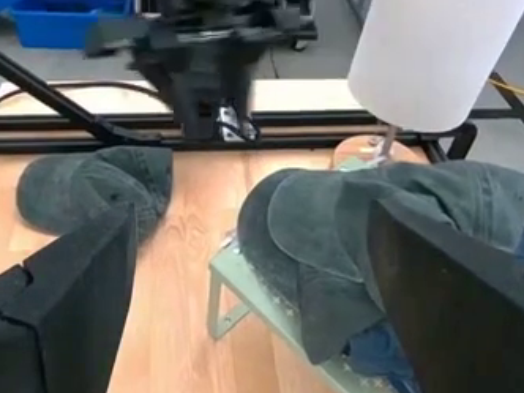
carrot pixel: No carrot in this image
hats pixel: (322, 231)
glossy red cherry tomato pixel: Glossy red cherry tomato not found
